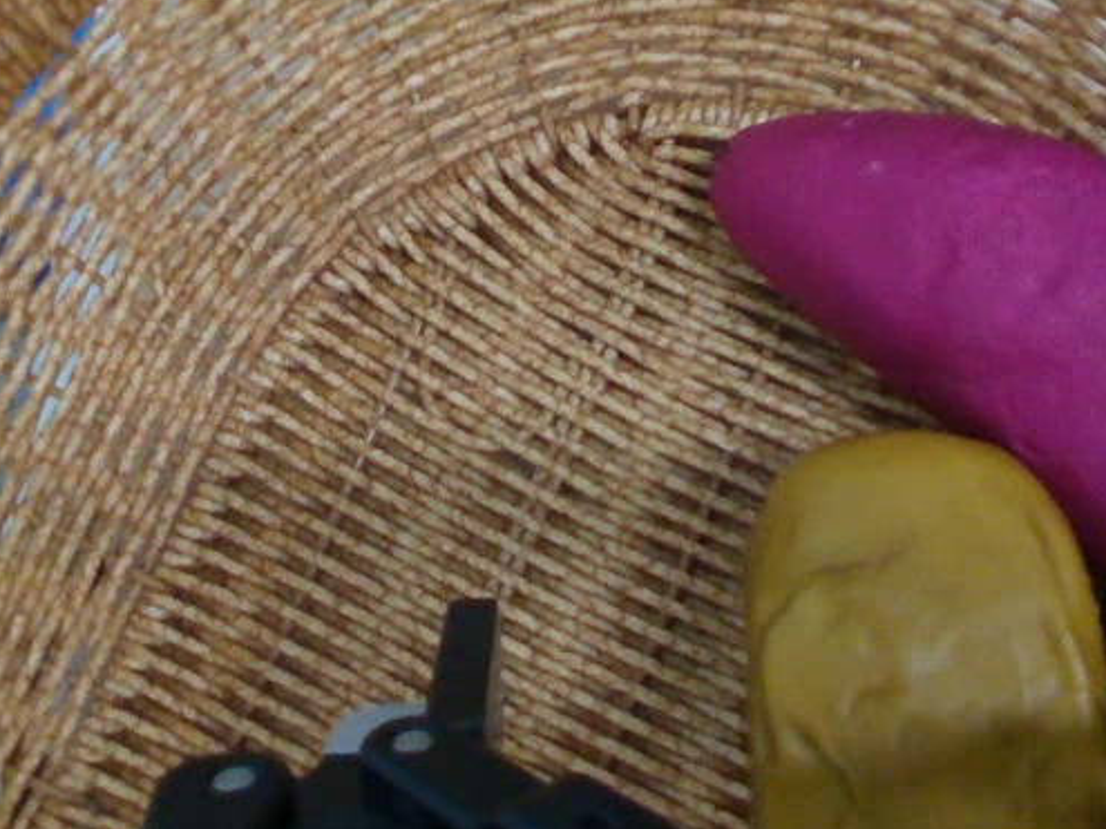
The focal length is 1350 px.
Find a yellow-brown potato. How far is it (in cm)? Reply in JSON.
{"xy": [930, 642], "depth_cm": 17.2}
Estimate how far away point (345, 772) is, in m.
0.142
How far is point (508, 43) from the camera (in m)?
0.249
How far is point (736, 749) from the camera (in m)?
0.229
